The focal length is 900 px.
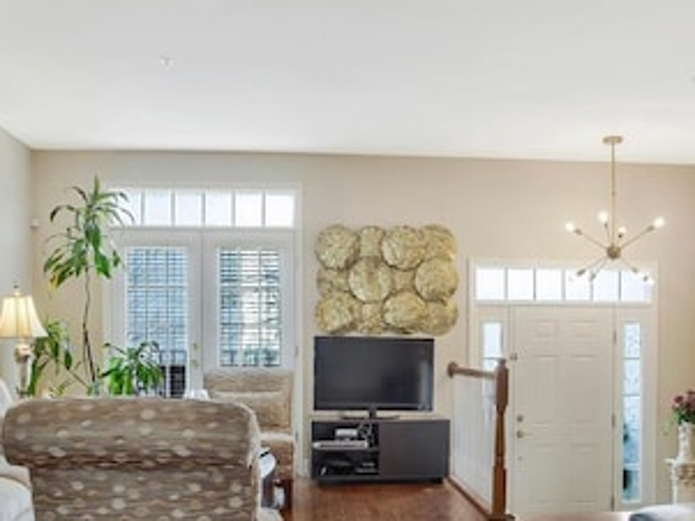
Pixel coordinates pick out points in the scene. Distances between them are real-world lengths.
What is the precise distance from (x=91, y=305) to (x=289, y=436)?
247cm

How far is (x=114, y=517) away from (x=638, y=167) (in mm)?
6664

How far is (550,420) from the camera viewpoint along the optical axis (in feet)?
26.5

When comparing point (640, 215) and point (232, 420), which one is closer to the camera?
point (232, 420)

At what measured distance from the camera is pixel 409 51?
5.21 meters

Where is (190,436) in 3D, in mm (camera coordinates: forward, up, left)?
(2795, -542, 479)

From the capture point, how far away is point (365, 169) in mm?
8259

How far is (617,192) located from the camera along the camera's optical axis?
328 inches

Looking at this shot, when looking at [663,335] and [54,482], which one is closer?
[54,482]

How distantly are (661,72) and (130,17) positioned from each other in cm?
316

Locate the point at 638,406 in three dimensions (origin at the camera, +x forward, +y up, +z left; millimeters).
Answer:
(8192, -1357, -2693)

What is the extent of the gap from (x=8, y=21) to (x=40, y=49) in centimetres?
44

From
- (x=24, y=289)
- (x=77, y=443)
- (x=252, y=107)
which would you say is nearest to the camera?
(x=77, y=443)

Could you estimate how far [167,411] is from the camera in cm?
281

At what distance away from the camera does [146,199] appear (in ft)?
27.0

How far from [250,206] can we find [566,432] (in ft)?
11.6

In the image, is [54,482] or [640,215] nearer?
[54,482]

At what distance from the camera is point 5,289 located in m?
7.30

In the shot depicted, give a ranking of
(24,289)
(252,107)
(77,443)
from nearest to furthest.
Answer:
(77,443) → (252,107) → (24,289)

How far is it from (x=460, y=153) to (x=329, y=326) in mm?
1954

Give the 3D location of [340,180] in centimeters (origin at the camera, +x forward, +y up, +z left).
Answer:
(823, 72, 6)

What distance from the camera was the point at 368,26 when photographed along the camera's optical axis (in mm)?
4799

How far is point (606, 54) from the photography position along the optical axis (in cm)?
517
